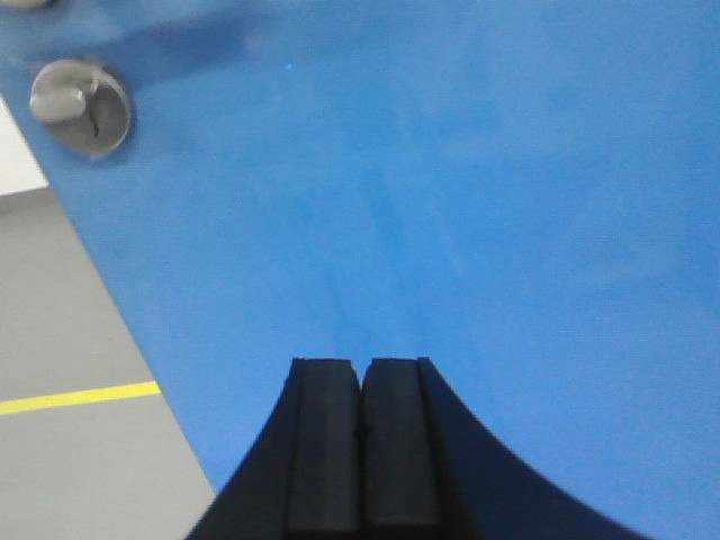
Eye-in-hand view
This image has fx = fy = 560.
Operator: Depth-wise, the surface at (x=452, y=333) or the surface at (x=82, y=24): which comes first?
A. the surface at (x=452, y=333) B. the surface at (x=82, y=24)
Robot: B. the surface at (x=82, y=24)
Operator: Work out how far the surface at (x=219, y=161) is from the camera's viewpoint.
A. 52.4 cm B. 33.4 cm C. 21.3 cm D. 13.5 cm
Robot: B. 33.4 cm
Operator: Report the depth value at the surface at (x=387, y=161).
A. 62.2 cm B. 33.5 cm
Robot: B. 33.5 cm
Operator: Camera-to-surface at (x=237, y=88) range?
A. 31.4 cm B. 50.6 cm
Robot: A. 31.4 cm
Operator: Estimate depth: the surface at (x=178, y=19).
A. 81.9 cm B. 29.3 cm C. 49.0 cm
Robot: B. 29.3 cm
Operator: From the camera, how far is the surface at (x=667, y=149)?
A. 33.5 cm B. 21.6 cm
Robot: A. 33.5 cm
